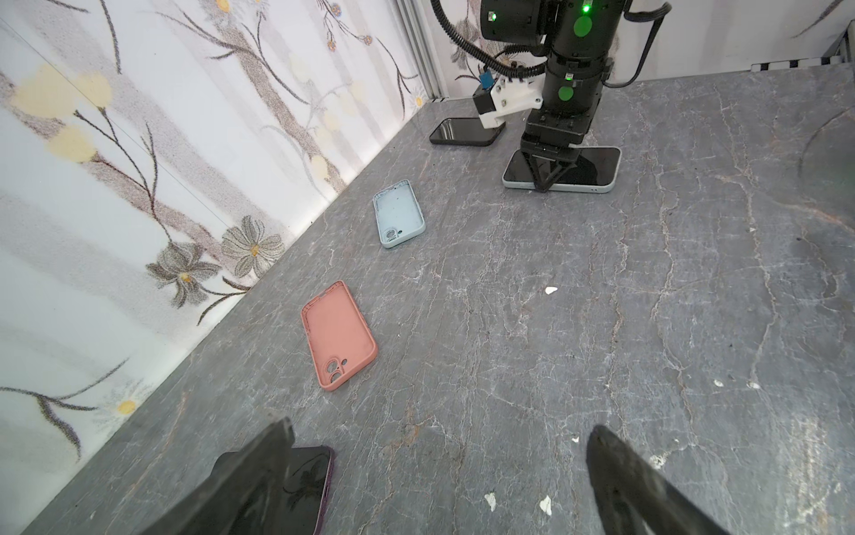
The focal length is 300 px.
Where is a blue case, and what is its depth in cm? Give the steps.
Position in the image: (396, 208)
Edge pixels: (377, 222), (418, 205)
Size in pixels = √((418 - 377)² + (222 - 205)²) = 44 px
Real size ≈ 7.7 cm
Distance from the camera = focal length · real size / size in pixels = 300 · 7.7 / 44 = 52.5 cm
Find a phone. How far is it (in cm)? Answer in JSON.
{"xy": [458, 130], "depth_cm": 59.6}
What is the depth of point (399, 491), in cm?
25.9
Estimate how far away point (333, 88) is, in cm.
63.6
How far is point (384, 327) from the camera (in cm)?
37.4
